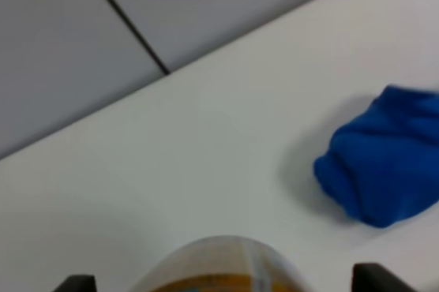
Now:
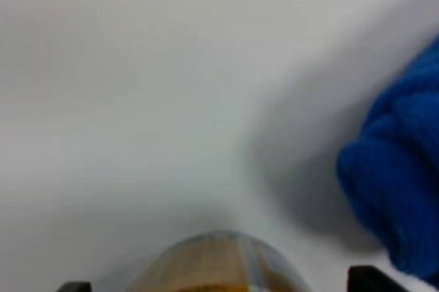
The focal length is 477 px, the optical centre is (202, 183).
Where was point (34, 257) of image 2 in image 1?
[165, 255]
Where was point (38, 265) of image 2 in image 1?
[167, 259]
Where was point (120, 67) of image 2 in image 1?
[204, 159]
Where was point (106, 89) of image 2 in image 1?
[198, 170]
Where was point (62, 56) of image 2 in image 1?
[178, 157]
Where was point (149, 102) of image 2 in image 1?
[219, 174]
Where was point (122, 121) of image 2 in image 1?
[206, 184]
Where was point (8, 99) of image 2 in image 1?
[153, 179]
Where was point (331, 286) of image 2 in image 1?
[320, 261]
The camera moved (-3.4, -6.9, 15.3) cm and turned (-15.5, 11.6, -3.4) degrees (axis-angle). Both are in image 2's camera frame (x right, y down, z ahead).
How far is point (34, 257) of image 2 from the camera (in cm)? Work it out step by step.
Match in image 1: (165, 255)
Lens distortion: small
Corrected for the turn = (165, 255) rotated by (15.5, -11.6, 3.4) degrees = (64, 120)
Shift in y = 120 - 257 = -137 px
Pixels from centre = 120 - 183 = -63 px
Depth = (focal length × move down - pixels from centre × move ahead) / shift = (477 × (-6.9) - (-63) × 15.3) / (-137) = (-3291.3 - (-963.9)) / (-137) = -2327.4 / (-137) = 17.0 cm
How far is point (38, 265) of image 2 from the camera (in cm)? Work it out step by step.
Match in image 1: (167, 259)
Lens distortion: small
Corrected for the turn = (167, 259) rotated by (15.5, -11.6, 3.4) degrees = (66, 124)
Shift in y = 124 - 265 = -141 px
Pixels from centre = 124 - 183 = -59 px
Depth = (focal length × move down - pixels from centre × move ahead) / shift = (477 × (-6.9) - (-59) × 15.3) / (-141) = (-3291.3 - (-902.7)) / (-141) = -2388.6 / (-141) = 16.9 cm
